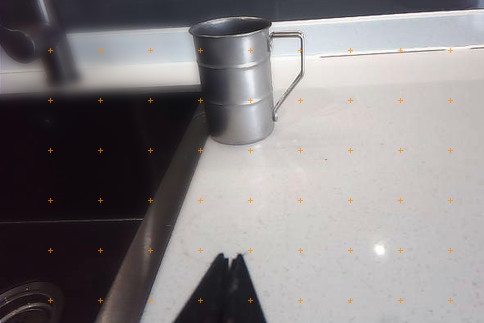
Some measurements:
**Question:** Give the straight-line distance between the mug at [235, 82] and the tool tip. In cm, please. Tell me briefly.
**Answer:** 24 centimetres.

